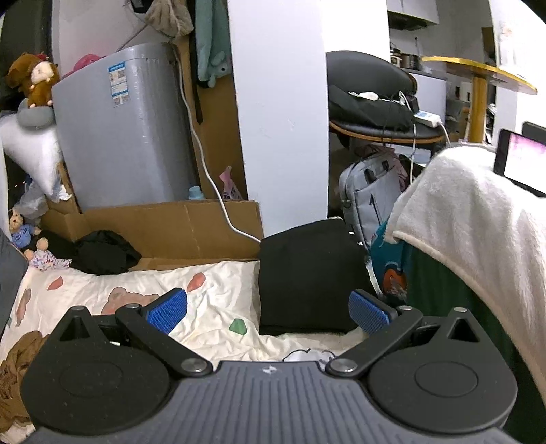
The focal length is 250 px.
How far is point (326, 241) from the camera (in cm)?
67.7
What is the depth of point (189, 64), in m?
0.77
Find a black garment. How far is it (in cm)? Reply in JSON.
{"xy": [311, 267], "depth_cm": 62.8}
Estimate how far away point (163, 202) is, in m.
0.79
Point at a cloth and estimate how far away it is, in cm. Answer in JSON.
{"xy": [461, 213], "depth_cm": 27.8}
